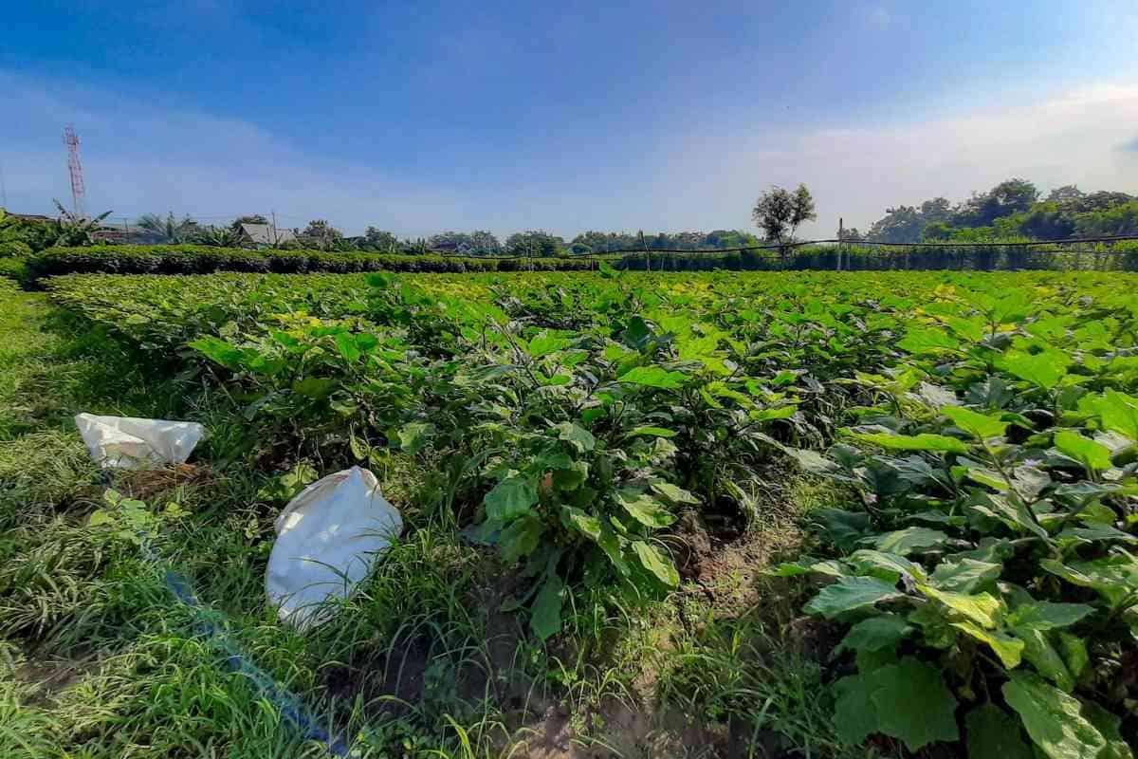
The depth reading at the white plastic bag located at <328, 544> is 7 ft.
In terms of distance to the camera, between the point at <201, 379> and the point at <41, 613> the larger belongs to the point at <201, 379>.
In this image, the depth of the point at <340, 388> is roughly 7 ft.
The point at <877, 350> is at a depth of 8 ft.
